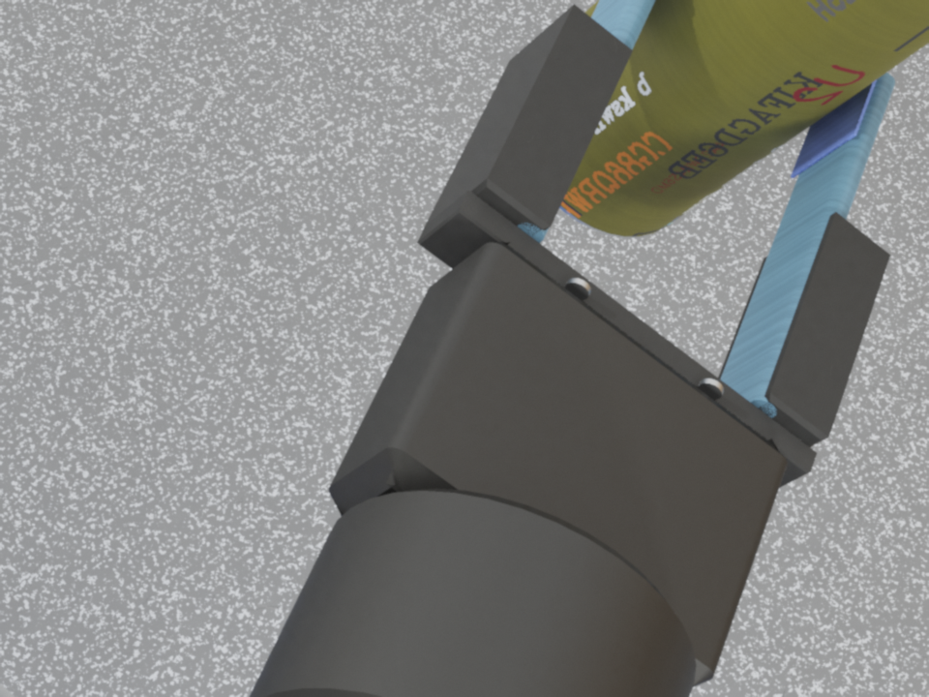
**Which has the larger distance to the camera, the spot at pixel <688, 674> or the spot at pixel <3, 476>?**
The spot at pixel <3, 476>

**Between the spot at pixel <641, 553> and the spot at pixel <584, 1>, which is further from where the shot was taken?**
The spot at pixel <584, 1>

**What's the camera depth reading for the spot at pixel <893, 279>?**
184.4 cm

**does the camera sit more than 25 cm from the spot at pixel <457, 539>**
Yes

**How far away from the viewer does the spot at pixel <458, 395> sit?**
40.7 cm

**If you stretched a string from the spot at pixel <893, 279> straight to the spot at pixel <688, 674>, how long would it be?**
148.5 cm

